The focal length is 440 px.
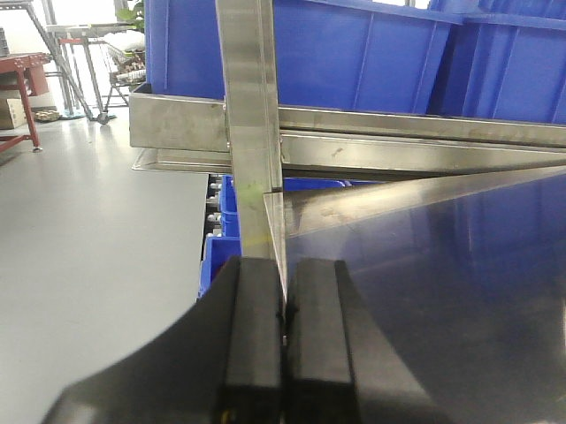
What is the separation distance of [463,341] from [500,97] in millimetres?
493

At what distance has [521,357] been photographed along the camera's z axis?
27.2 cm

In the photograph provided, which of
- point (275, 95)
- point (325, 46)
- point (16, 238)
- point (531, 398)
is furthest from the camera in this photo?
point (16, 238)

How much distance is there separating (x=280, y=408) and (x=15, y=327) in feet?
5.312

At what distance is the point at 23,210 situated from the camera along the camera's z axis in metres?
2.321

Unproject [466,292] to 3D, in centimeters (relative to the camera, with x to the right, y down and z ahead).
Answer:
(14.8, 7.6, 33.7)

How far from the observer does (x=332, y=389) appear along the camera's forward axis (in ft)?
0.237

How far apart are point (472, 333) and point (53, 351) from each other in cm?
132.5

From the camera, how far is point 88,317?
4.708 ft

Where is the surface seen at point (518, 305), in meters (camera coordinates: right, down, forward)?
(0.180, 0.082, 0.323)

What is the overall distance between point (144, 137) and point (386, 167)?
1.071 ft

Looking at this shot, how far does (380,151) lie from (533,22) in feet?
0.933

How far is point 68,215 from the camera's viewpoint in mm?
2221

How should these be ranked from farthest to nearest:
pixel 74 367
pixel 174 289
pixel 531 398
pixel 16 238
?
1. pixel 16 238
2. pixel 174 289
3. pixel 74 367
4. pixel 531 398

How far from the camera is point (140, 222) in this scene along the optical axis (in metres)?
2.101

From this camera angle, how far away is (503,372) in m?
0.260

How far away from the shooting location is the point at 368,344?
0.083 m

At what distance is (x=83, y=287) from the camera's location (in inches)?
63.11

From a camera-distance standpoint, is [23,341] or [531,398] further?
[23,341]

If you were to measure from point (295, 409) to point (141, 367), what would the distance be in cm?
2.7

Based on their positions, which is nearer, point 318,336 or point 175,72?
point 318,336

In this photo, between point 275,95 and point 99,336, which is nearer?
point 275,95

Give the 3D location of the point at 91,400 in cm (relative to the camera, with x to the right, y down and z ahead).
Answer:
(-2.5, 2.9, 6.1)
